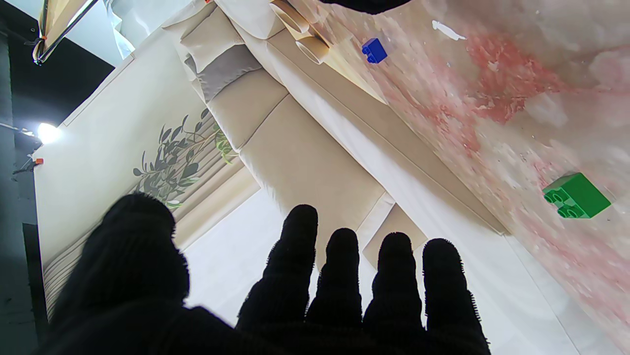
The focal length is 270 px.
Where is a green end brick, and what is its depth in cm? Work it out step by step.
Pixel: (578, 200)
Endpoints: (558, 213), (591, 183)
Apparent size = √((591 - 558)² + (213 - 183)²) = 45 px
Actual size ≈ 3.4 cm
Distance = focal length · actual size / apparent size = 270 · 3.4 / 45 = 20.4 cm
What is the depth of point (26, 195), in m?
2.040
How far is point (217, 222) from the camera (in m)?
0.649
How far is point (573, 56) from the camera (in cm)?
15.4
